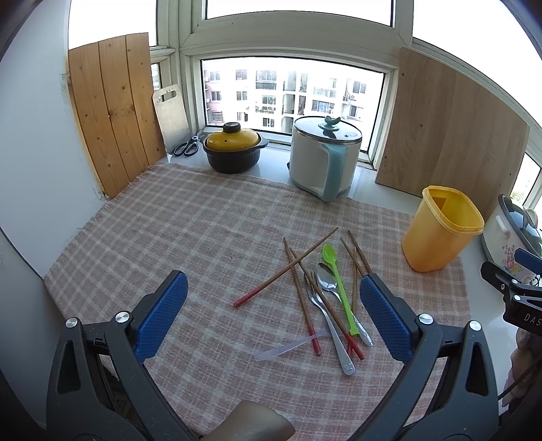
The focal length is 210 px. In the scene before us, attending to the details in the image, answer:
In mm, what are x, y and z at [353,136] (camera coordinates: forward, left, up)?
(420, -183, 174)

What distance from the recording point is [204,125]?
0.768 metres

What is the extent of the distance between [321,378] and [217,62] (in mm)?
895

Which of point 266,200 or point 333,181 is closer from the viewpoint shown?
point 333,181

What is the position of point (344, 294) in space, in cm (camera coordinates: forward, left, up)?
(29.8, -11.5, -12.6)

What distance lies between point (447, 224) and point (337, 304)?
220mm

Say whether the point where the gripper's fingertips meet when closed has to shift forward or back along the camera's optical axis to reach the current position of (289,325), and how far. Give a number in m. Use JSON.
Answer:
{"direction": "forward", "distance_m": 0.145}

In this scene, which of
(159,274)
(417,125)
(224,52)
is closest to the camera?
(159,274)

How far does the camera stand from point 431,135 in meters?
0.419

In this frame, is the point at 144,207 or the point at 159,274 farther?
the point at 144,207

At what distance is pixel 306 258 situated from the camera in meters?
0.364

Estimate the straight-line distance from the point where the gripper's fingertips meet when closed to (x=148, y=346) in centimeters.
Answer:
8.7

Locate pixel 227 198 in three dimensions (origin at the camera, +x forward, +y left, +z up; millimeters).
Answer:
(478, 104, 36)

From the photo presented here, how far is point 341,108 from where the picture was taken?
0.588 metres

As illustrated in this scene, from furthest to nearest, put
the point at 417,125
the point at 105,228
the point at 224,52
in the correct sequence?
the point at 224,52, the point at 417,125, the point at 105,228

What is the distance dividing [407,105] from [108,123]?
0.790 metres

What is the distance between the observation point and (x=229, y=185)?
518mm

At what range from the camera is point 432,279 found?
318 millimetres

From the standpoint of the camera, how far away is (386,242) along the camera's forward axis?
0.392 meters

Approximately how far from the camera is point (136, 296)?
0.939 feet

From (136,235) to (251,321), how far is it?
30.6cm

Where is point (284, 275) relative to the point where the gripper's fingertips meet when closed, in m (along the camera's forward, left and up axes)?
(0.208, -0.022, -0.068)

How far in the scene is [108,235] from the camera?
376 millimetres

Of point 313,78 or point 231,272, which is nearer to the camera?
point 231,272

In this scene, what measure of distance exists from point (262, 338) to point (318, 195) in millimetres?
335

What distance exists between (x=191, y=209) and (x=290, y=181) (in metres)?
0.260

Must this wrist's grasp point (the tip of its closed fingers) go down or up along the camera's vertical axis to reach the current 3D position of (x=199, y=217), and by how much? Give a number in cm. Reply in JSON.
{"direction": "up", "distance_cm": 2.7}
